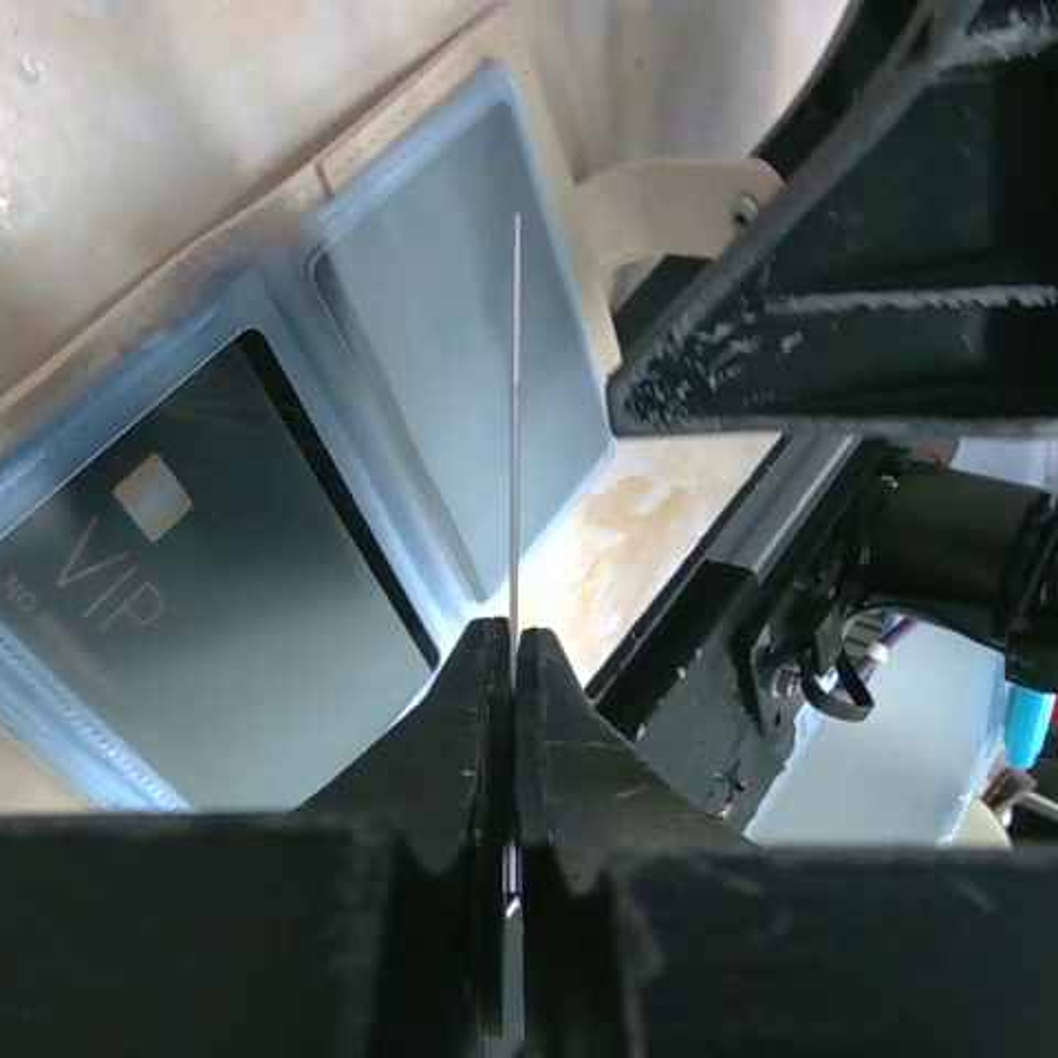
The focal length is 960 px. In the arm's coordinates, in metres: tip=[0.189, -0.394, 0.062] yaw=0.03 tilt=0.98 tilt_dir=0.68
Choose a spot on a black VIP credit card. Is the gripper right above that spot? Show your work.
Black VIP credit card: pixel (192, 585)
Spot straight below the gripper: (326, 581)
Error right in the image ≈ -0.027 m
Error up in the image ≈ 0.008 m
Image right, in the arm's axes = (cos(yaw), sin(yaw)) = (cos(0.03), sin(0.03)) = (1.000, 0.030)
Image up, in the arm's axes = (-sin(yaw), cos(yaw)) = (-0.030, 1.000)
Move = error right × image right + error up × image up = -0.027 × (1.000, 0.030) + 0.008 × (-0.030, 1.000) = (-0.027, 0.007) m
Goal = tip + move = (0.189, -0.394) + (-0.027, 0.007) = (0.162, -0.387) m
Length of the move = √((-0.027)² + 0.007²) = 0.028 m
Lined up (within 0.02 m)? 0.028 ≥ 0.02, so no
